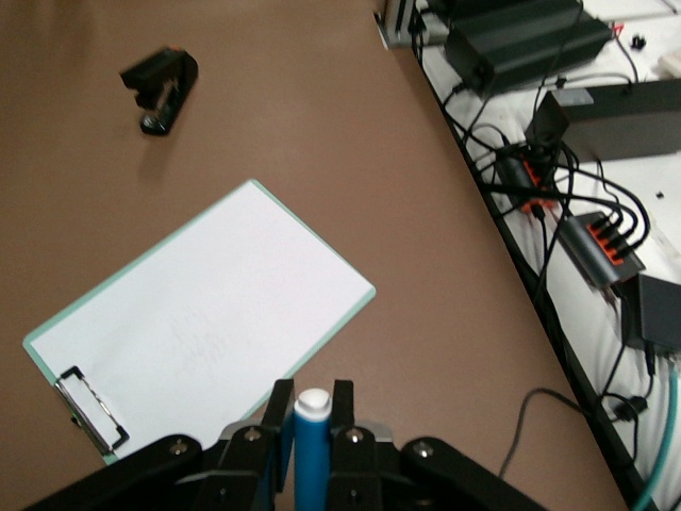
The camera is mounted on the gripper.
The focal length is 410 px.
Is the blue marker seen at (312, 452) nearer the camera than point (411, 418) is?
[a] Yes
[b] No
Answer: [a]
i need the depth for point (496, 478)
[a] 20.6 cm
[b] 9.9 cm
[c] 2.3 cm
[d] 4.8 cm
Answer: [b]
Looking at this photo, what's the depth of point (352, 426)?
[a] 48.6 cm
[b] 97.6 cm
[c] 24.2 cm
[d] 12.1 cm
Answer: [d]
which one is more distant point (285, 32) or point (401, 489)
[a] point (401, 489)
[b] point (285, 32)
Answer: [b]
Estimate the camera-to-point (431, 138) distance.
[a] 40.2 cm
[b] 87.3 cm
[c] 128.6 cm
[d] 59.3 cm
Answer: [d]
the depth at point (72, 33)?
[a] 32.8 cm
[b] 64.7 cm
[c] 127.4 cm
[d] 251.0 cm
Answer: [b]
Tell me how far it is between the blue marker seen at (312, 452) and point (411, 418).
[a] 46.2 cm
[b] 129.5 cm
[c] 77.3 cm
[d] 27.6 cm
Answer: [d]
